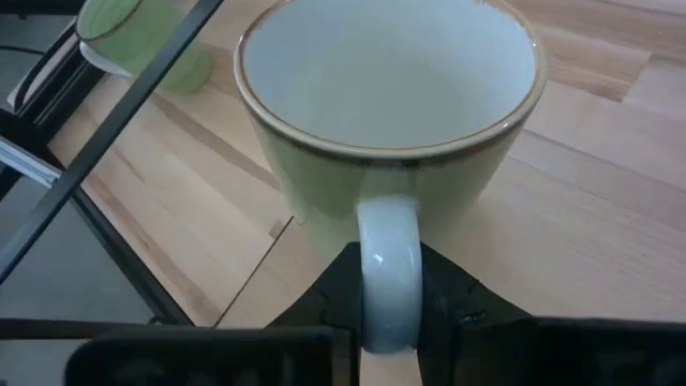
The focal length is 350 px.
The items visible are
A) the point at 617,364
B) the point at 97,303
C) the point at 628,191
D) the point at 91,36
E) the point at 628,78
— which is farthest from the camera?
the point at 97,303

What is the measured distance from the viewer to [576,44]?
25.8 centimetres

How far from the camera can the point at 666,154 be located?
216 millimetres

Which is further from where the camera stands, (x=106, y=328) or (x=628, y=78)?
(x=628, y=78)

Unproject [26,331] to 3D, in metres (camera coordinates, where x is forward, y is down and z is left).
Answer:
(0.136, 0.054, 0.125)

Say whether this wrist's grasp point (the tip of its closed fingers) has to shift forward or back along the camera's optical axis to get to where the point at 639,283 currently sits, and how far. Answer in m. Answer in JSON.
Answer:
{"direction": "forward", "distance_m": 0.090}

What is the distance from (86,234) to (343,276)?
0.415m

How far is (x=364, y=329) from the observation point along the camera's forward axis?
0.269ft

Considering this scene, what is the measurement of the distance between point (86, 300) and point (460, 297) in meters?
0.405

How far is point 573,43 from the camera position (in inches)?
10.19

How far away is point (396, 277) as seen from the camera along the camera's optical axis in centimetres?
8.2

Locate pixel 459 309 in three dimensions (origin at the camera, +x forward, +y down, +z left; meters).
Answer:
(0.064, 0.021, -0.021)

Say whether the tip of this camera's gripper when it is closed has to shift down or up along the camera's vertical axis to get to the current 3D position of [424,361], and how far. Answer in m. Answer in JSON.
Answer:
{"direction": "down", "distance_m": 0.019}

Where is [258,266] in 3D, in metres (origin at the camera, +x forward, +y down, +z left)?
(0.294, 0.061, 0.072)

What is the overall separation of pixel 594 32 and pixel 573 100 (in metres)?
0.059

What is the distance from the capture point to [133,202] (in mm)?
372

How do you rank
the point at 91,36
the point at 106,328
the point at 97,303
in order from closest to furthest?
1. the point at 106,328
2. the point at 91,36
3. the point at 97,303

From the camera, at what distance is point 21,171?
15.88 inches

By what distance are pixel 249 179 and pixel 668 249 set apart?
30.7 centimetres

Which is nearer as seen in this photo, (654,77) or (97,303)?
(654,77)

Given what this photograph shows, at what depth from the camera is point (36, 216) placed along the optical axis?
0.402 feet

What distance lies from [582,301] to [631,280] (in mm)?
29

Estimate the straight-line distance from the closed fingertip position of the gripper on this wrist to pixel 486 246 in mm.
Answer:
153

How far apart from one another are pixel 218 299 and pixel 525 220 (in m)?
0.248

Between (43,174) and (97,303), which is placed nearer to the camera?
(97,303)

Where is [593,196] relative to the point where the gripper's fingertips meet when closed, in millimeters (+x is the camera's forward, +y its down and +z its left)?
(113, -17, -150)

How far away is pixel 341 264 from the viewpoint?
88 mm
